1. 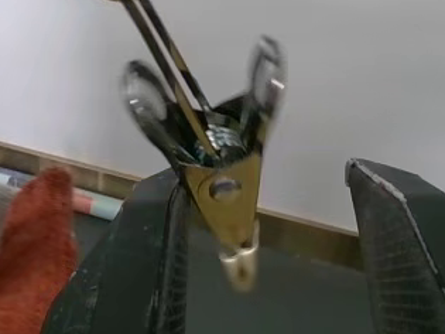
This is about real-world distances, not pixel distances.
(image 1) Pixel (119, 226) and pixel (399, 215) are 1.6in apart.
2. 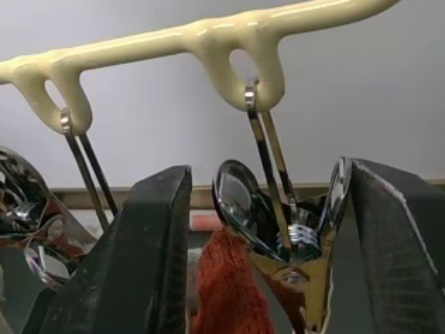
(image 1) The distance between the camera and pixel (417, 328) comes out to 2.9in.
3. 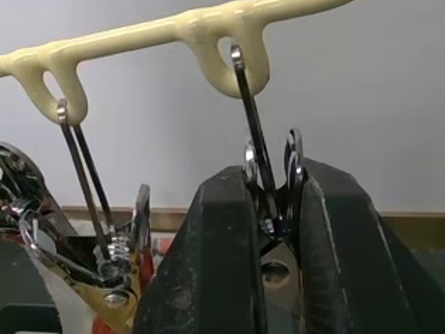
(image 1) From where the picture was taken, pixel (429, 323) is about 2.8in away.
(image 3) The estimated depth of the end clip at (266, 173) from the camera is 4.1in.
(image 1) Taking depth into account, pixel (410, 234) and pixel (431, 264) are 0.3in apart.
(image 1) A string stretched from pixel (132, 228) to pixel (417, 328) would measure 1.6in.
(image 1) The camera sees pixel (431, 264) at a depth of 2.8in.
